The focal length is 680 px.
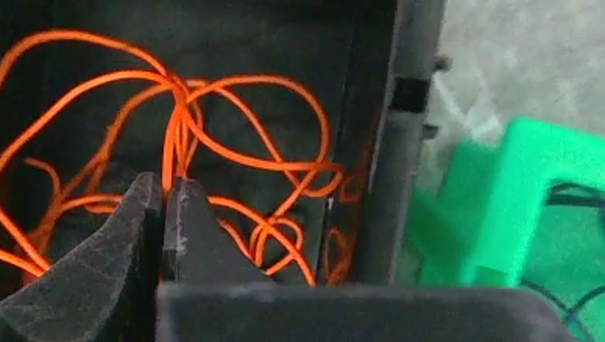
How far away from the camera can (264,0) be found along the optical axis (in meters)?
0.212

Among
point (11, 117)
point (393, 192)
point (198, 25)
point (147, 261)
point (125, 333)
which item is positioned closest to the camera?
point (125, 333)

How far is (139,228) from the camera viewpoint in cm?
10.8

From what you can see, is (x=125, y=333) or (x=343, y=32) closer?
(x=125, y=333)

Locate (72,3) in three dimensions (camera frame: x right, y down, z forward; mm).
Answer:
(-74, -54, 207)

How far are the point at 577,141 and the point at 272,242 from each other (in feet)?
0.340

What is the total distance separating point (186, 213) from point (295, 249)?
0.104 meters

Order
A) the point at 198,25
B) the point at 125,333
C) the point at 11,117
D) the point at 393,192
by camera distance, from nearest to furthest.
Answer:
the point at 125,333 < the point at 393,192 < the point at 11,117 < the point at 198,25

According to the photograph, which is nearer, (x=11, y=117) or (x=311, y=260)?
(x=11, y=117)

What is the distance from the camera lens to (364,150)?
157 mm

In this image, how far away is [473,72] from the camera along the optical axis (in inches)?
8.73

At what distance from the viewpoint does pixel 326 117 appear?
21.8 centimetres

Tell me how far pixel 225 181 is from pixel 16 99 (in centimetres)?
7.1

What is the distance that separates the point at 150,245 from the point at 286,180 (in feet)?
0.368

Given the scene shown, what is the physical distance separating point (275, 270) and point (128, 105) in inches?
2.78

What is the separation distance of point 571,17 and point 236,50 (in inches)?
4.11

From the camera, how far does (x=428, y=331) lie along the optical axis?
35mm

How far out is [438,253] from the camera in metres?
0.176

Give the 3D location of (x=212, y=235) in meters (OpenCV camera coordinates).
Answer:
(-0.014, 0.010, 0.107)

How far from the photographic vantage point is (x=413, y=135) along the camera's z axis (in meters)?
0.145

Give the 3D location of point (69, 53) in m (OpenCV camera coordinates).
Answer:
(-0.076, -0.038, 0.211)

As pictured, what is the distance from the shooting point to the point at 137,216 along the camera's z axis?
115 mm
